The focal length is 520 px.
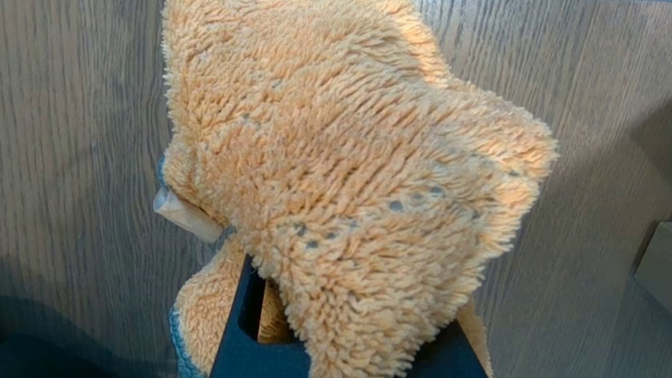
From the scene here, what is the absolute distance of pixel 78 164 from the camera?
419 millimetres

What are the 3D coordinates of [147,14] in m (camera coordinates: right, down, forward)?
(-0.140, -0.130, 0.373)

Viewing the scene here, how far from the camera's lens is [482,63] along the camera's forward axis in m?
0.399

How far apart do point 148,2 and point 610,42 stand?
337 millimetres

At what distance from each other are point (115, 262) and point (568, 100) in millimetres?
405

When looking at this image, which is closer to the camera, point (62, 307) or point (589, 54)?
point (589, 54)

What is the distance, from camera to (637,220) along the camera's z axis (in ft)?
1.502

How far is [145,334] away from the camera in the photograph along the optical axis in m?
0.493

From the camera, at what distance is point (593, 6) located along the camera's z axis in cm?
38.6

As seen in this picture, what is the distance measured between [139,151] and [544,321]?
0.397 meters

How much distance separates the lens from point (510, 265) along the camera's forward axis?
0.475m

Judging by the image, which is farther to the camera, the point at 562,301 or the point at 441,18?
the point at 562,301

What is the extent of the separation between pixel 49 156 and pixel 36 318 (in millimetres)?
177

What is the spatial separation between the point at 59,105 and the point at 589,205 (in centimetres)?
44.3

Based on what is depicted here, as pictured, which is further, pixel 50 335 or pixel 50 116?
pixel 50 335

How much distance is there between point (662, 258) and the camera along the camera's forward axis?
0.441 m

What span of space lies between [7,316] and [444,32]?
0.479 meters

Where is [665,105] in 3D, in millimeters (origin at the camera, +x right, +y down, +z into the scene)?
(247, -63, 418)

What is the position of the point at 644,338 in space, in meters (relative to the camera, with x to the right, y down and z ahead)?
(0.286, 0.140, 0.508)

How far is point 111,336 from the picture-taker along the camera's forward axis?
0.493 m

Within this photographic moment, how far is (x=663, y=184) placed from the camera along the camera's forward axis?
17.53 inches
